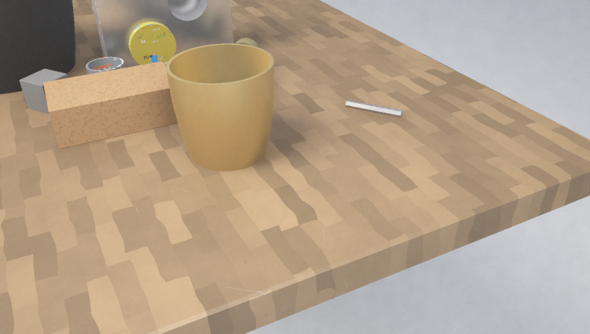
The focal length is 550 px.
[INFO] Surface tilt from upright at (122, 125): 0°
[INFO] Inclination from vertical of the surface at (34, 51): 10°
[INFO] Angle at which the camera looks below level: 33°
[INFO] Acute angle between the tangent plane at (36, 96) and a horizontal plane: 90°
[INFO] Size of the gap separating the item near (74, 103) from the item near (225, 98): 3.0 cm
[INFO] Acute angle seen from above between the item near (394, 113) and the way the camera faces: 63°
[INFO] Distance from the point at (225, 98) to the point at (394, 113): 17.8 cm
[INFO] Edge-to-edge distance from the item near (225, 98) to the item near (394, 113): 9.2 cm
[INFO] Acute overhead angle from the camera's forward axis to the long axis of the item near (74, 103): 66°
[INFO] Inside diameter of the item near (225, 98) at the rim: 7.5 cm
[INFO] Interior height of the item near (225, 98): 7.4 cm
